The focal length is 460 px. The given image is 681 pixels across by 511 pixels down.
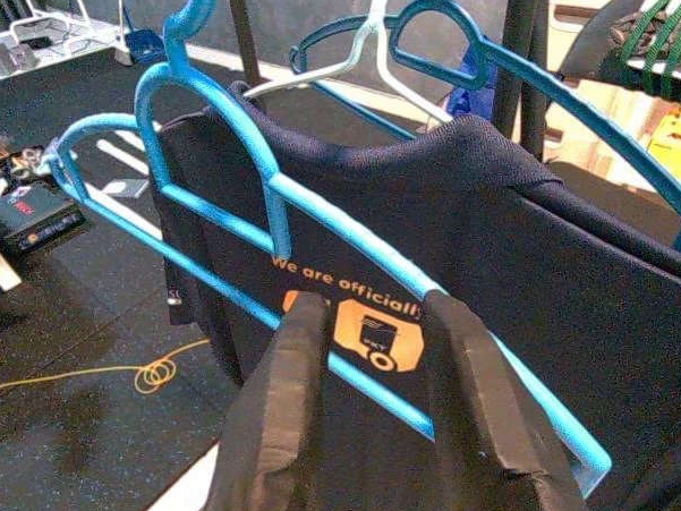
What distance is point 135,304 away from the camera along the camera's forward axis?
1.116m

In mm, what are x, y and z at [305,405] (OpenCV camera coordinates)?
(-5, 22, 69)

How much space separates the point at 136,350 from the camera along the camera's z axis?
1.024m

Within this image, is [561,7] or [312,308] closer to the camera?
[312,308]

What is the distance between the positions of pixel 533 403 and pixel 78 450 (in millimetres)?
1012

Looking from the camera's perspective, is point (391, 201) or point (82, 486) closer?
point (391, 201)

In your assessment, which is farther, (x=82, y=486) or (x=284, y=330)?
(x=82, y=486)

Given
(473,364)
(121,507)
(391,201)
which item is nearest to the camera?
(473,364)

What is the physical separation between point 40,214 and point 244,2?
1.056m

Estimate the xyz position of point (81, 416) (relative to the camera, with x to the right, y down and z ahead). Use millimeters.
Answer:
(-516, 320, 915)

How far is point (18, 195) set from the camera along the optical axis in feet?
4.323

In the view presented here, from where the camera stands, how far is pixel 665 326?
0.200 meters

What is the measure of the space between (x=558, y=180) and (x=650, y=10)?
77.8 centimetres

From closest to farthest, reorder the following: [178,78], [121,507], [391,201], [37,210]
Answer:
[178,78] → [391,201] → [121,507] → [37,210]

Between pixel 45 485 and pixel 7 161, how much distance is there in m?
1.129

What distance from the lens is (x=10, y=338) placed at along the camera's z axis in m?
1.047

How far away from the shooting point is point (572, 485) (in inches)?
2.40

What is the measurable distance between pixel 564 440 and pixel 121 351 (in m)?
1.055

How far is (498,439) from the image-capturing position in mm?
64

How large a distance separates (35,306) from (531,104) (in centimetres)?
119.2

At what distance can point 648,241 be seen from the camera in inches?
7.43

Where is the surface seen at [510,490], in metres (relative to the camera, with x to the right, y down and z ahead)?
(0.023, 0.031, 0.061)

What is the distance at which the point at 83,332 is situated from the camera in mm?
1060
